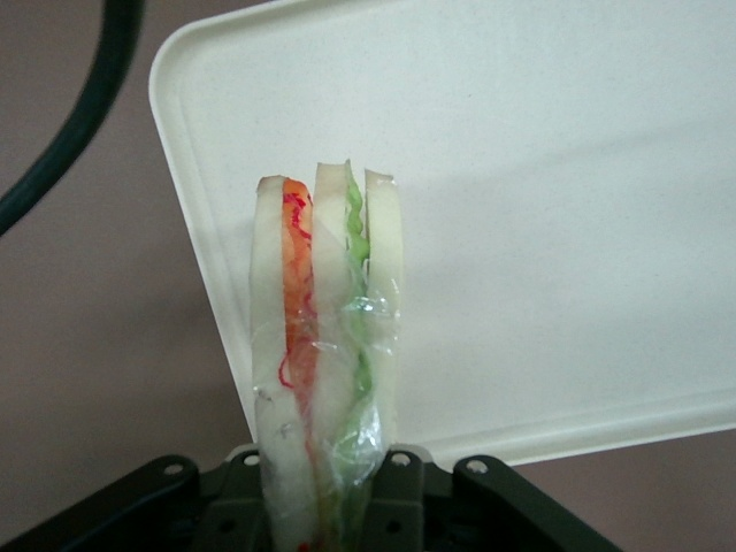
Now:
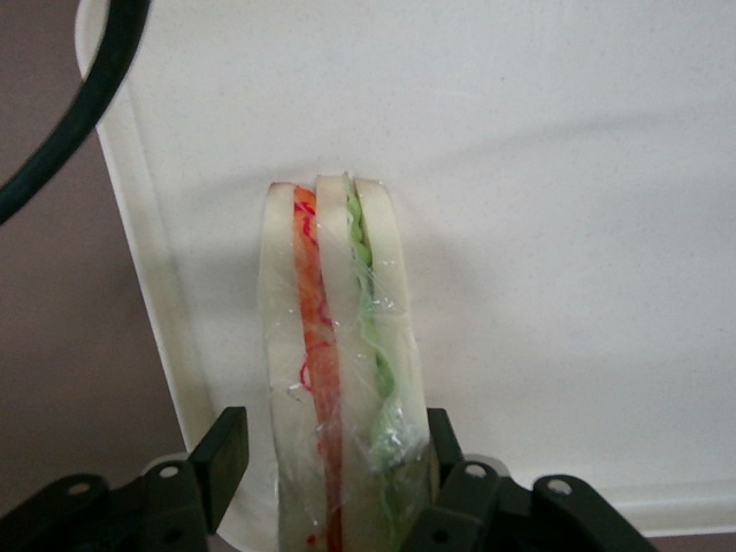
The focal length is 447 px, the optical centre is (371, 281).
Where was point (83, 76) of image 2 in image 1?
[154, 118]
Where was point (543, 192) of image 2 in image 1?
[508, 181]
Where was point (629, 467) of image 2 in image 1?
[597, 395]
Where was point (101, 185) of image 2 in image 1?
[167, 200]
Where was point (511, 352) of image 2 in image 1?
[495, 308]
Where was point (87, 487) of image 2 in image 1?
on the gripper
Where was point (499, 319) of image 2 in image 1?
[483, 282]
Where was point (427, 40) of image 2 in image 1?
[412, 75]
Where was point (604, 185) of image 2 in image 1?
[553, 172]
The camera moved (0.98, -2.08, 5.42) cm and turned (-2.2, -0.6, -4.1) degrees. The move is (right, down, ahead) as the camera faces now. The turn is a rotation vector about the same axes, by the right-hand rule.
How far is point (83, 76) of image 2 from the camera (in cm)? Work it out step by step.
Match in image 1: (154, 118)
Lens distortion: small
Corrected for the turn = (154, 118) rotated by (2.2, 0.6, 4.1) degrees = (169, 84)
Disparity in x = 169 − 83 = 86 px
Pixels from centre = 169 − 371 = -202 px
Depth = (focal length × move right − pixels from centre × move ahead) / disparity = (447 × 0.98 − (-202) × 5.42) / 86 = (438.06 − (-1094.84)) / 86 = 1532.9 / 86 = 17.8 cm
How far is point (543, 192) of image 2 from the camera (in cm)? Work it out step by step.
Match in image 1: (508, 181)
Lens distortion: small
Corrected for the turn = (508, 181) rotated by (2.2, 0.6, 4.1) degrees = (522, 173)
Disparity in x = 522 − 543 = -21 px
Pixels from centre = 522 − 371 = 151 px
Depth = (focal length × move right − pixels from centre × move ahead) / disparity = (447 × 0.98 − 151 × 5.42) / (-21) = (438.06 − 818.42) / (-21) = -380.36 / (-21) = 18.1 cm
